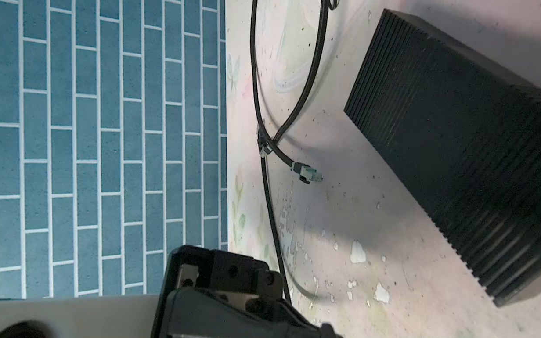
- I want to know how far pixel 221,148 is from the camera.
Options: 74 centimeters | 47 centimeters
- 74 centimeters
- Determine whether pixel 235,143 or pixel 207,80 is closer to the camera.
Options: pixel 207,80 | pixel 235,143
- pixel 235,143
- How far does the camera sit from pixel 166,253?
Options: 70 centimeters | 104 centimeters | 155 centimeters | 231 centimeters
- 70 centimeters
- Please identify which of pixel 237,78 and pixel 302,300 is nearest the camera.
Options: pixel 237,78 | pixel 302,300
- pixel 302,300
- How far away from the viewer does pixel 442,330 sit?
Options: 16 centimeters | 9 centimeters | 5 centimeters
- 16 centimeters
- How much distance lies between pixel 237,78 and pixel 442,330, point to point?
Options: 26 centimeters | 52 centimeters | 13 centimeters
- 52 centimeters
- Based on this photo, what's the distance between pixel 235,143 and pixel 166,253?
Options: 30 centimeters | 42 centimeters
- 30 centimeters
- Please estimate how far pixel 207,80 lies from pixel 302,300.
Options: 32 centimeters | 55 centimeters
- 55 centimeters
